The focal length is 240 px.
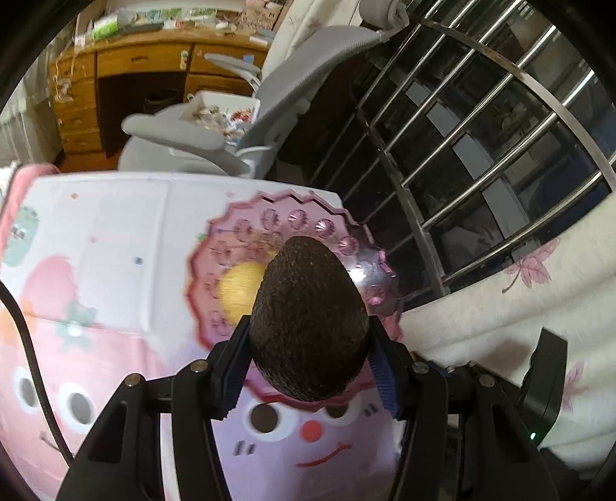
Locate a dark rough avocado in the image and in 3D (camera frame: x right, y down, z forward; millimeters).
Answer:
(308, 320), at (1, 21, 84)

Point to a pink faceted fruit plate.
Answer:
[308, 222]

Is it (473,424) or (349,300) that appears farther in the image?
(349,300)

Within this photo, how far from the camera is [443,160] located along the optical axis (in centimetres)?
38.9

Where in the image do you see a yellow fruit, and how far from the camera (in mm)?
[241, 291], 220 mm

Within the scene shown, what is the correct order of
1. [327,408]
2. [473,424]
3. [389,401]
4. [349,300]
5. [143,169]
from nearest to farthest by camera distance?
[473,424] < [389,401] < [349,300] < [327,408] < [143,169]

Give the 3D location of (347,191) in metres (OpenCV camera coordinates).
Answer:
(0.124, -0.213, 0.700)

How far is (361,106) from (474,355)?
0.727 meters

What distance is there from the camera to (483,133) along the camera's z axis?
297 mm

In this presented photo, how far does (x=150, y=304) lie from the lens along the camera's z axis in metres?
0.246

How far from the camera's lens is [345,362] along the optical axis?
0.086 m

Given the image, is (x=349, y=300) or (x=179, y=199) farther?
(x=179, y=199)

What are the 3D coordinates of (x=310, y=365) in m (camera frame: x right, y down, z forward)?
(0.002, 0.039, 0.083)

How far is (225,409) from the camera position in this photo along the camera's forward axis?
6.3 cm

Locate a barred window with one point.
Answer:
[481, 154]

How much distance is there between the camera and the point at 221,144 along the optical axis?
0.406m

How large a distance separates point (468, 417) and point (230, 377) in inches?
3.28

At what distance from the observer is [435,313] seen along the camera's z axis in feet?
0.809

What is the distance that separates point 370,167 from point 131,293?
0.602 metres

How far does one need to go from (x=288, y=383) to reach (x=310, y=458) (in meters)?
0.256

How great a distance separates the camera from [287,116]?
500 mm
